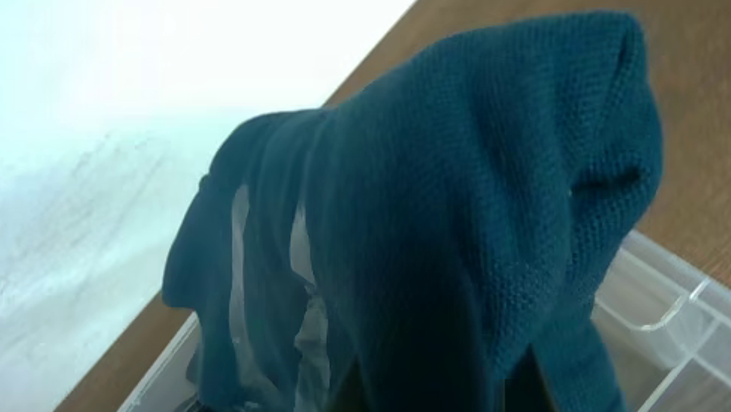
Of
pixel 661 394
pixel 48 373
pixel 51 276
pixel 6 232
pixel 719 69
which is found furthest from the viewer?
pixel 48 373

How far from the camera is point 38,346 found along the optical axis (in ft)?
1.680

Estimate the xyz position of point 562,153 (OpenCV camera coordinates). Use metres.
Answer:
(0.028, -0.007, 0.067)

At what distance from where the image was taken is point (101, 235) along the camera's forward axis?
46.8 centimetres

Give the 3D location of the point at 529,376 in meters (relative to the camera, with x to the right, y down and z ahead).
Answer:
(0.022, 0.023, 0.064)

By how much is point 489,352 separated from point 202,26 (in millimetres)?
394

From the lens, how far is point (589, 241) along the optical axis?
2.81 inches

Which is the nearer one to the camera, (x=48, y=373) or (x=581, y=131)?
(x=581, y=131)

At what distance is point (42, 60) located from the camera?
355 millimetres

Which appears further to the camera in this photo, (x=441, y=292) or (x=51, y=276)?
(x=51, y=276)

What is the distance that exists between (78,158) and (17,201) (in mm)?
57

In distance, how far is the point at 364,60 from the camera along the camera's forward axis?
488mm

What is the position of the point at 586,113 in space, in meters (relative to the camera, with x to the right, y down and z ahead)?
(0.031, -0.013, 0.065)

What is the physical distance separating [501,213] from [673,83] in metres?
0.318

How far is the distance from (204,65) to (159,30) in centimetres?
4.5

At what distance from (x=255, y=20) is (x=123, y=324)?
1.169 feet

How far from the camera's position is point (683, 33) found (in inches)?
12.28

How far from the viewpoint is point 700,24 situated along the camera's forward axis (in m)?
0.307

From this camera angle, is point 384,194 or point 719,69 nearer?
point 384,194

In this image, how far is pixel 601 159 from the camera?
7.0 centimetres

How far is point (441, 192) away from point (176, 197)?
0.457m

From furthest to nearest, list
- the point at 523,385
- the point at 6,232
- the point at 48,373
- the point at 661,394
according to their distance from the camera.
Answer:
the point at 48,373 → the point at 6,232 → the point at 661,394 → the point at 523,385

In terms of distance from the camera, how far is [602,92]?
0.217 feet
